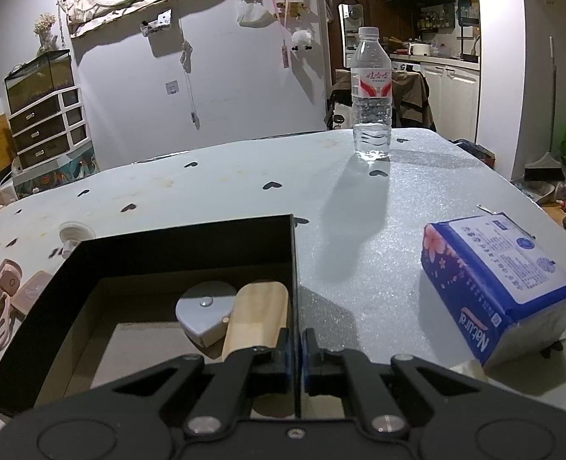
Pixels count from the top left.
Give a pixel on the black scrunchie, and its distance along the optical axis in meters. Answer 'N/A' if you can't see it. N/A
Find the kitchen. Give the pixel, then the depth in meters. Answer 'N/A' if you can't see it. column 439, row 70, 1.961 metres
